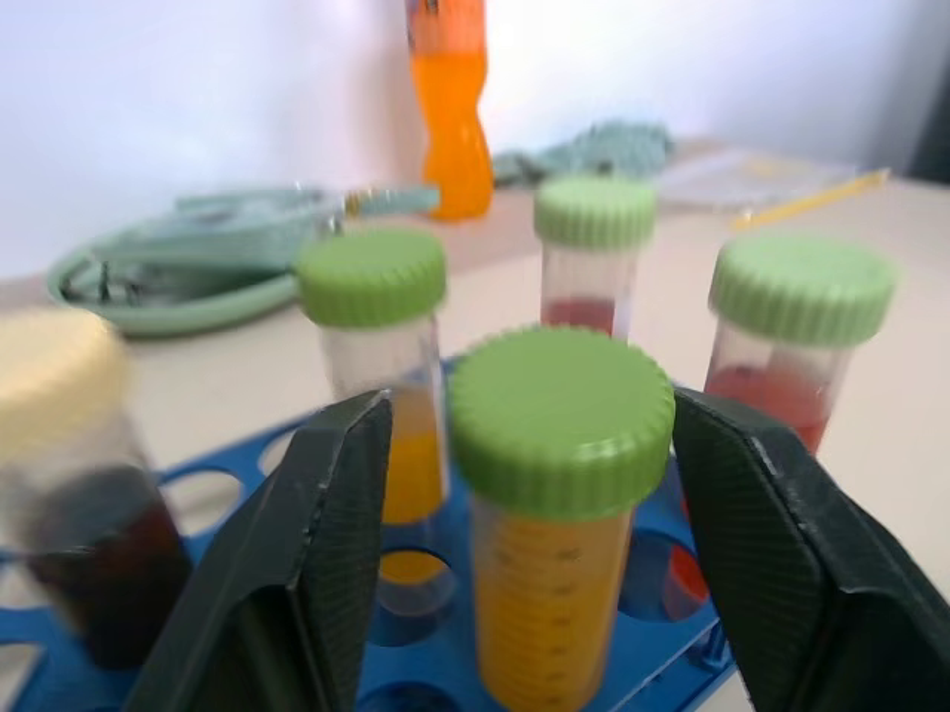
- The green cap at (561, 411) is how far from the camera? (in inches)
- The depth is 3.1 in.
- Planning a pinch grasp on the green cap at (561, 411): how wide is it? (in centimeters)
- Something like 2.9 cm.
